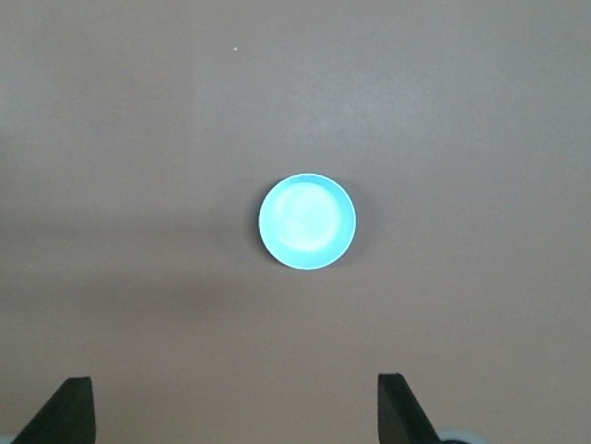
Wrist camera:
> What's the distance to pixel (437,64) from the camera position? Measure in millimetres. No need to be exact. Tell me briefly.
Depth: 632 mm.
> Judging from the image, how far is pixel (126,198) from the blue bowl at (309,222)? Measure in millimetres. No need to be exact. Tell me briefly.
Roughly 245 mm.
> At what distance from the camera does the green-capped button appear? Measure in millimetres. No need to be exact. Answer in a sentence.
I can't find the green-capped button in this picture.
> Estimate depth: pixel (559,304). Measure in millimetres. No need to be exact. Answer in a sentence.
The camera is 683 mm from pixel (559,304).
